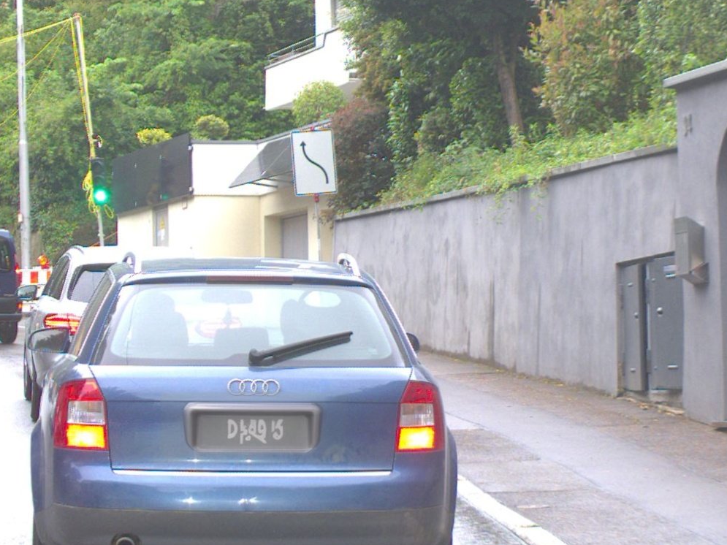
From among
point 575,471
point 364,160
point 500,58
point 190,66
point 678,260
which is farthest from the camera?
point 190,66

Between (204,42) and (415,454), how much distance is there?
160ft

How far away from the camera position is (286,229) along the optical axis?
46.3m

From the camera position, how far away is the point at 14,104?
58671 millimetres

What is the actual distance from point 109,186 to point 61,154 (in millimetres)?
1292

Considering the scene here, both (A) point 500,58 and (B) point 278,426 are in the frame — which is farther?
(A) point 500,58

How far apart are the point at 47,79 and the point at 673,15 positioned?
33524mm

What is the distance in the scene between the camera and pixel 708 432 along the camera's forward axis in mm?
18332

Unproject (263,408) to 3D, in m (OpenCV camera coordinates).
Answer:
(-0.38, 0.51, 9.43)

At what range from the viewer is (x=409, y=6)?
31239mm

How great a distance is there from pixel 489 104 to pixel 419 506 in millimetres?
22632

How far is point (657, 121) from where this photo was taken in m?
22.3

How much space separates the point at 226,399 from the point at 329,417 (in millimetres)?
396

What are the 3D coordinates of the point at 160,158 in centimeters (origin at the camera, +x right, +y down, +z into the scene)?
(-400, -222, 4926)

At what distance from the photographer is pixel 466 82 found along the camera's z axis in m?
33.6

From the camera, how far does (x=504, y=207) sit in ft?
90.2

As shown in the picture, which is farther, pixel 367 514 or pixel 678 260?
pixel 678 260

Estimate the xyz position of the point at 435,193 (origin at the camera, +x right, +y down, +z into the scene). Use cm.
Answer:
(89, -97, 3092)

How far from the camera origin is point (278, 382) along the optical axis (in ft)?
31.0

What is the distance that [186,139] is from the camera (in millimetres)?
50357

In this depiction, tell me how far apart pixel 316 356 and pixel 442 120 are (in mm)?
25340

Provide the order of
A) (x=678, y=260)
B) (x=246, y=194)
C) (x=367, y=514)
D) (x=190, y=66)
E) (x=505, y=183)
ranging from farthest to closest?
(x=190, y=66)
(x=246, y=194)
(x=505, y=183)
(x=678, y=260)
(x=367, y=514)

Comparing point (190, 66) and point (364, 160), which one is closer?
point (364, 160)
